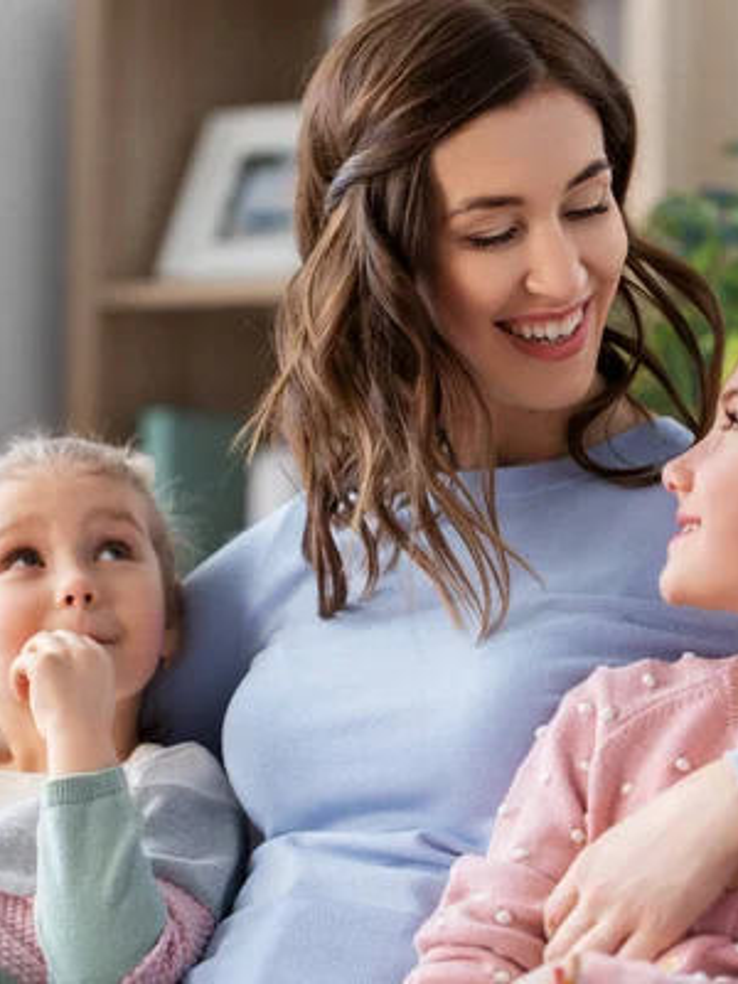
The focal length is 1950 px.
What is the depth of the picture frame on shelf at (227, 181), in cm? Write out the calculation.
Opposite edges: (227, 108), (227, 281)
Real size ≈ 28.8 cm
Apparent size = 281 - 108 = 173 px
Distance = focal length × real size / apparent size = 1950 × 28.8 / 173 = 324.6 cm
